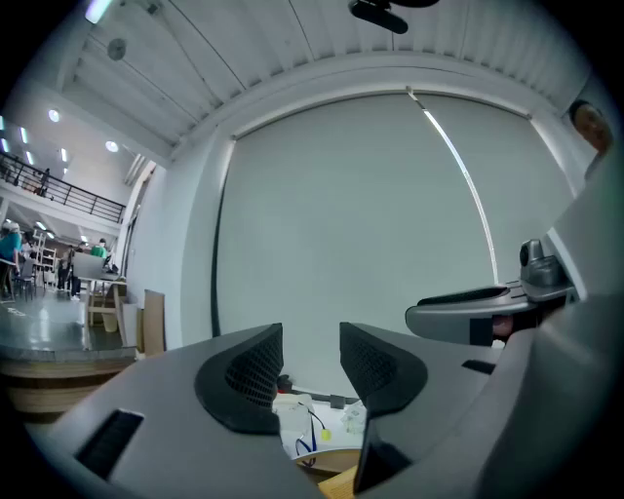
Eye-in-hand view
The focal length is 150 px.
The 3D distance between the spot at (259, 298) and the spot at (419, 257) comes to eighty-eight centimetres.
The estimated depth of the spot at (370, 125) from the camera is seventy-nine centimetres.
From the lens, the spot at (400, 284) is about sixty centimetres away.
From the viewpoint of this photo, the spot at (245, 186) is one hundred five centimetres away.
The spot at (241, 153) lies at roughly one hundred seventeen centimetres from the camera.
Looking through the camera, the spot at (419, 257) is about fifty-nine centimetres away.
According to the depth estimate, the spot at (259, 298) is eighty-four centimetres from the camera.
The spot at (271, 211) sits ninety-one centimetres from the camera.
